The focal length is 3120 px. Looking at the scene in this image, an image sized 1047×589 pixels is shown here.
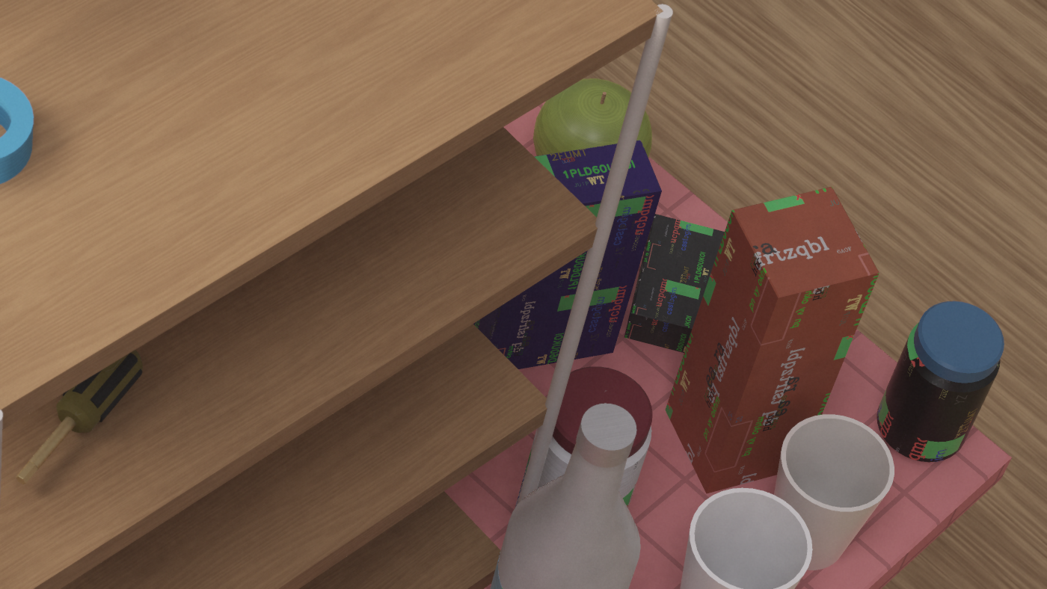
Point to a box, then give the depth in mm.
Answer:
[769,334], 1870 mm

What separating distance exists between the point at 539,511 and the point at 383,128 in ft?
1.120

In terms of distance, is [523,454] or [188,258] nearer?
[188,258]

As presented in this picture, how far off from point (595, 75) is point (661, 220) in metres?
1.078

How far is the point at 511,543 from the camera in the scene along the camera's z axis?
174.4 centimetres

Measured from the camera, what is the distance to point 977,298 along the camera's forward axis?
3.068m

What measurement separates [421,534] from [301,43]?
535 mm

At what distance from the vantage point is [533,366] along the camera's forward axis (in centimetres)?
204.9

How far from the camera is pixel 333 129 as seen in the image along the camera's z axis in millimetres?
1452

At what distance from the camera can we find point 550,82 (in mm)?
1492

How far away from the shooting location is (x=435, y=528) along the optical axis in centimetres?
194.5

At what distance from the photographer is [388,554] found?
75.94 inches

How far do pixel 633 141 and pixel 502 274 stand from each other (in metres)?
0.101

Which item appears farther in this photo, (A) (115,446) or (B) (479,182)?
(B) (479,182)

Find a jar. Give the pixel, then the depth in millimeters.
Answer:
(941, 381), 1979 millimeters

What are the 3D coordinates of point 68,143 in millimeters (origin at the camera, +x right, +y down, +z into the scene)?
(-207, -69, 1424)

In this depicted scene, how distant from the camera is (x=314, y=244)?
1.628m

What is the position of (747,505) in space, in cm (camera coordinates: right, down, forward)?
(13.6, 12.8, 189.4)

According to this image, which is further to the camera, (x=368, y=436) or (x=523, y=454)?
(x=523, y=454)
